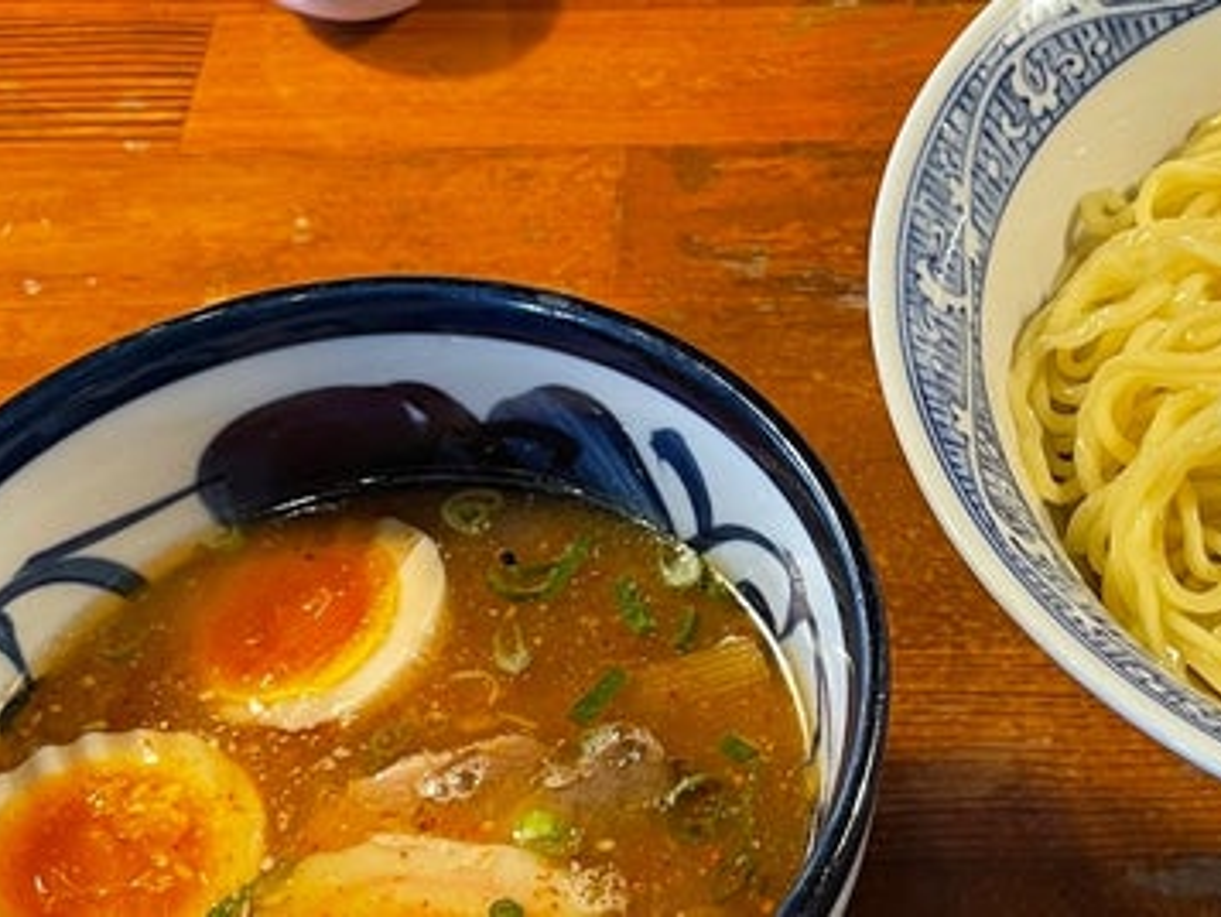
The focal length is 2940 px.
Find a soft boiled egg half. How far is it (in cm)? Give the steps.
Location: (316, 624)
Edges: (200, 679), (442, 562)
Size in pixels = √((442 − 200)² + (679 − 562)²) = 269 px
Actual size ≈ 4.6 cm
Distance = focal length × actual size / size in pixels = 2940 × 4.6 / 269 = 50.3 cm
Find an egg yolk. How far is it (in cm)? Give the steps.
Location: (295, 614)
Edges: (203, 668), (398, 559)
Size in pixels = √((398 − 203)² + (668 − 559)²) = 223 px
Actual size ≈ 3.8 cm
Distance = focal length × actual size / size in pixels = 2940 × 3.8 / 223 = 50.1 cm
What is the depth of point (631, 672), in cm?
49.2
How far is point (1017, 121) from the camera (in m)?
0.598
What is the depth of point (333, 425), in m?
0.499
